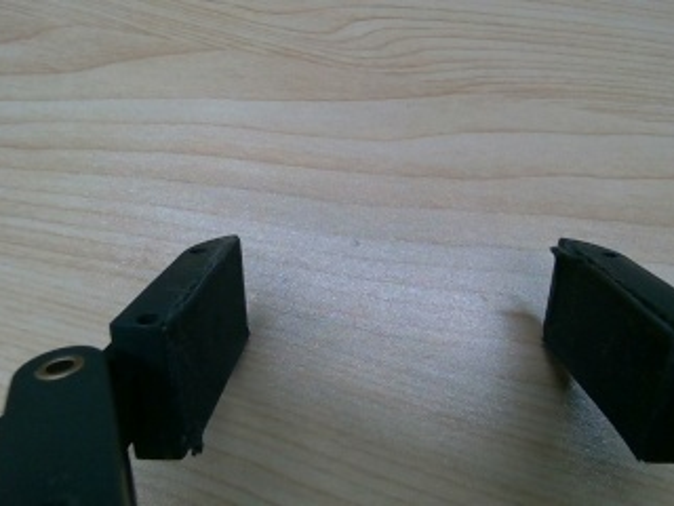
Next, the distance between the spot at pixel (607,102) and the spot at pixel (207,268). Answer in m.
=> ~0.173 metres
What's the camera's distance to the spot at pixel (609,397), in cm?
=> ~8.4 centimetres
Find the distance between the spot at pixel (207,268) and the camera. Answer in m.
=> ~0.081 metres
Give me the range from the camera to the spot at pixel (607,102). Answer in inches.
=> ~6.9 inches
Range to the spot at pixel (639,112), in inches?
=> ~6.8 inches
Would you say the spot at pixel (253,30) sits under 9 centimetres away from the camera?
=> no
